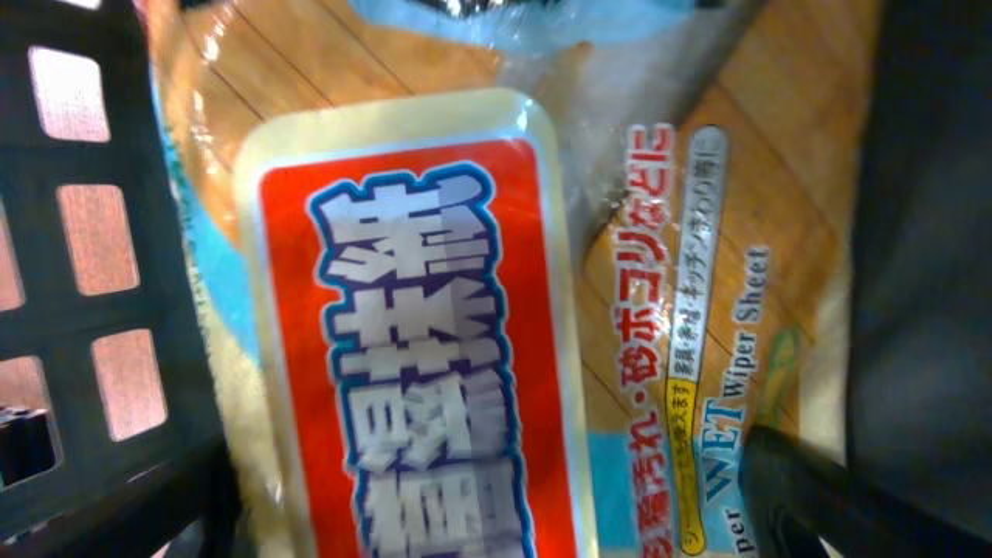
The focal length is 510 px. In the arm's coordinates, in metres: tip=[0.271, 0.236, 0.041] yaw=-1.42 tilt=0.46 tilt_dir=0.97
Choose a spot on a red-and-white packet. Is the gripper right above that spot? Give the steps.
Red-and-white packet: pixel (413, 326)
Going straight down, the gripper lands at: (493, 458)
Error right in the picture ~ -0.009 m
Error up in the picture ~ 0.028 m
Picture right, in the arm's axes = (cos(yaw), sin(yaw)) = (cos(-1.42), sin(-1.42)) = (0.150, -0.989)
Picture up, in the arm's axes = (-sin(yaw), cos(yaw)) = (0.989, 0.150)
Move = error right * picture right + error up * picture up = -0.009 * (0.150, -0.989) + 0.028 * (0.989, 0.150) = (0.026, 0.013) m
Target = tip + move = (0.271, 0.236) + (0.026, 0.013) = (0.297, 0.249) m
Distance to move = sqrt(0.026**2 + 0.013**2) = 0.029 m
Lined up (within 0.02 m)? 0.029 >= 0.02, so no
